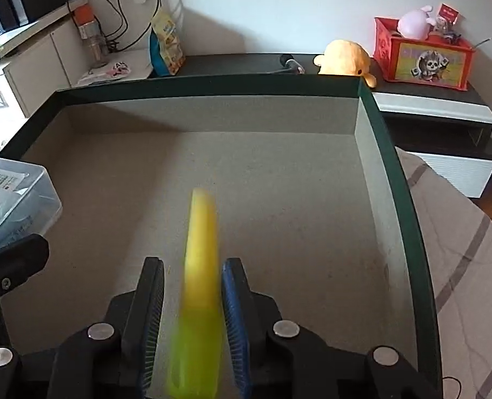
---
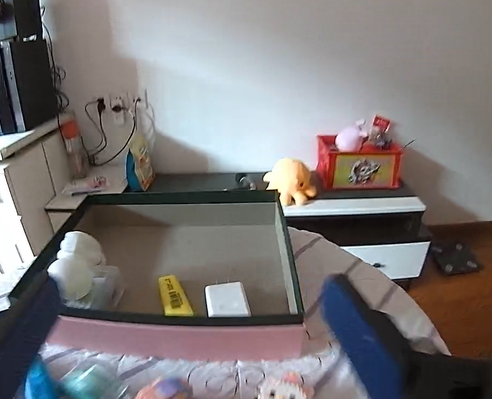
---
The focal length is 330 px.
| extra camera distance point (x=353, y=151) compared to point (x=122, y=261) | 0.82m |
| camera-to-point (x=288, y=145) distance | 1.40m |
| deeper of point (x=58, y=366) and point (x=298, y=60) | Point (x=298, y=60) |
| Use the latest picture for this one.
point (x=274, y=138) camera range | 1.39m |
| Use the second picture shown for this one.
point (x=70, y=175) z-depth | 1.30m |
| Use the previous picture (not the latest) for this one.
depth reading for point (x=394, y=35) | 0.89m |
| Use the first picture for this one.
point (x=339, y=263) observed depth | 0.19m |
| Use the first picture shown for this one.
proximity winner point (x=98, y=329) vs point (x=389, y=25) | Point (x=98, y=329) |
